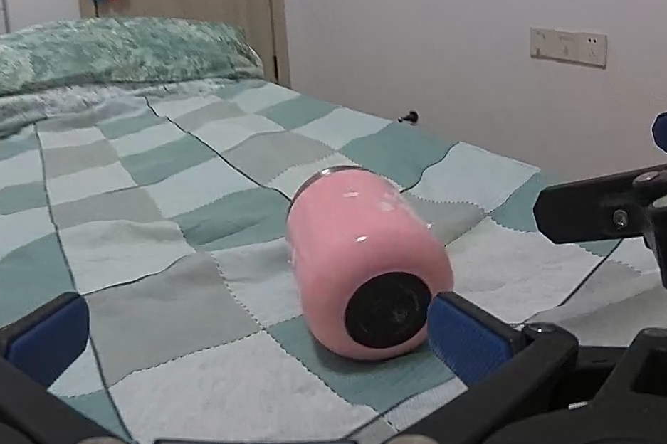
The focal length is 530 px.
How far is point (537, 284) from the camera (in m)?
0.30
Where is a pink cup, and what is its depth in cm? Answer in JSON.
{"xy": [370, 267], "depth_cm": 24.9}
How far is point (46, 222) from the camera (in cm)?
48.3
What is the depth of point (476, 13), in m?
1.54
